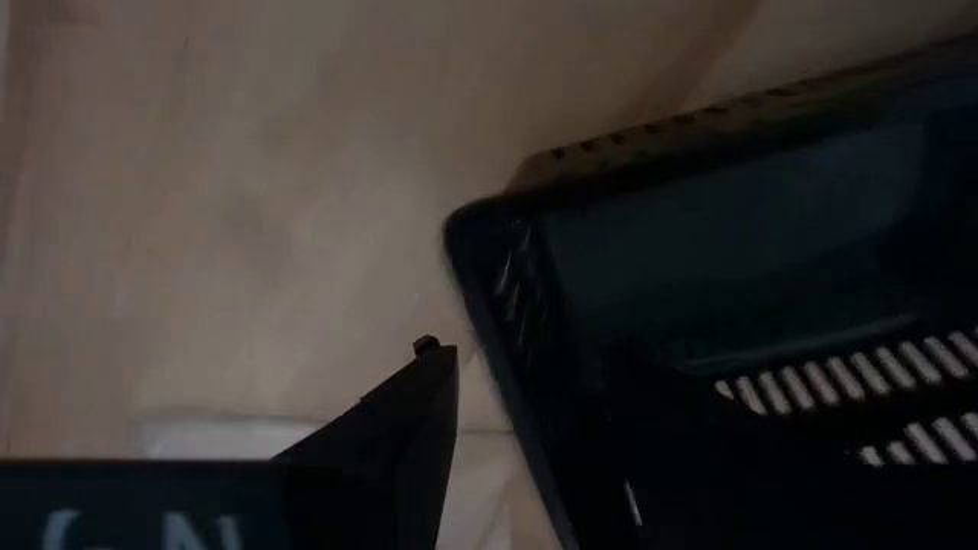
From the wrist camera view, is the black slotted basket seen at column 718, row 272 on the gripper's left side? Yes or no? No.
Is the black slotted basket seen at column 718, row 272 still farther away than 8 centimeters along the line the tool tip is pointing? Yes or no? No.
